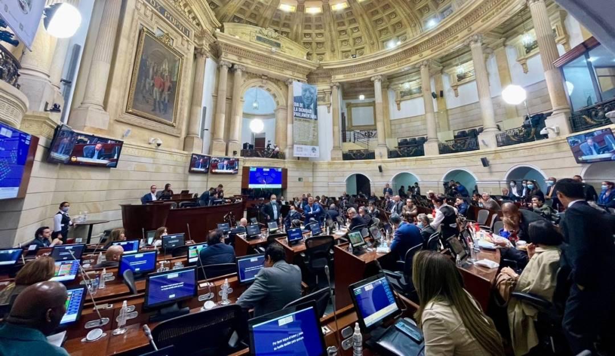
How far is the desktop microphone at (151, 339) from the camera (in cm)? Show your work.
Edge pixels: (144, 324), (155, 350)
Actual span across the view ≈ 16.2 cm
Span in the image = √((155 − 144)² + (350 − 324)²) = 28 px
Focal length ≈ 220 px
Depth = focal length × actual span / span in the image = 220 × 16.2 / 28 = 127.3 cm
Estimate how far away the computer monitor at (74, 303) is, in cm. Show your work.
Edge pixels: (77, 286), (69, 325)
Actual span across the view ≈ 34.2 cm
Span in the image = √((77 − 69)² + (325 − 286)²) = 40 px
Depth = focal length × actual span / span in the image = 220 × 34.2 / 40 = 188.1 cm
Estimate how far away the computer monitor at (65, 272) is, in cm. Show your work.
Edge pixels: (50, 280), (78, 260)
Actual span across the view ≈ 41.9 cm
Span in the image = √((78 − 50)² + (280 − 260)²) = 34 px
Depth = focal length × actual span / span in the image = 220 × 41.9 / 34 = 271.1 cm
